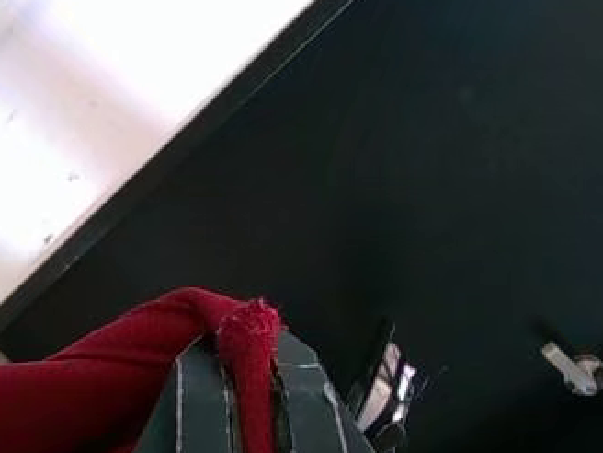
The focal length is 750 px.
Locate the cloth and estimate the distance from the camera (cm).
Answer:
(243, 337), 9.0 cm

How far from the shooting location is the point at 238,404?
0.084 m

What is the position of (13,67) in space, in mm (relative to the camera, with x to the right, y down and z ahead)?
(-392, -218, 978)

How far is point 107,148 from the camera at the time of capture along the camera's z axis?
1.007m

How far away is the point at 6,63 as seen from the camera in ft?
3.207

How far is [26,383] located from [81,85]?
3.086 feet

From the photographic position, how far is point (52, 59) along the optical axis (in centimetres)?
97.7

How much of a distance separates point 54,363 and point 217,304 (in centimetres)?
2.8

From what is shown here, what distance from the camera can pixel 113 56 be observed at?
97.7 cm

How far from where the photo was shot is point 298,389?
0.086m

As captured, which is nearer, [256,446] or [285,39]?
[256,446]

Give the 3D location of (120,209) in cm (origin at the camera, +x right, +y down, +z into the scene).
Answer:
(-25.6, -2.6, 102.7)

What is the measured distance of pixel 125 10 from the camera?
961 mm

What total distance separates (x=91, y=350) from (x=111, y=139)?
0.934 metres

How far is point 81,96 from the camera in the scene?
99.0 centimetres
